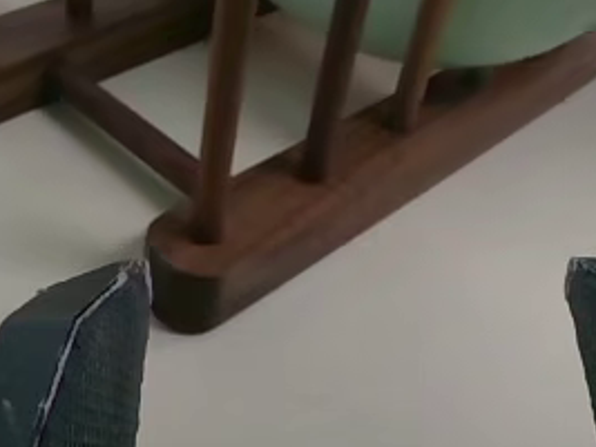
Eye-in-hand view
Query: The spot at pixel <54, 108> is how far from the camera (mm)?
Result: 255 millimeters
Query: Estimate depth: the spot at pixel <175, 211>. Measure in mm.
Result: 205 millimeters
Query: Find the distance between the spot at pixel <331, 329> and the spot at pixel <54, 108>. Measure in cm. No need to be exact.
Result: 11 centimeters
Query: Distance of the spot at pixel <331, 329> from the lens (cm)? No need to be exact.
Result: 21 centimeters
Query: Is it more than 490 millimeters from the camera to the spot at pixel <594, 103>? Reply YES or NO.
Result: NO
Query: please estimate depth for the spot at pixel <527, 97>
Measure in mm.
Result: 284 millimeters
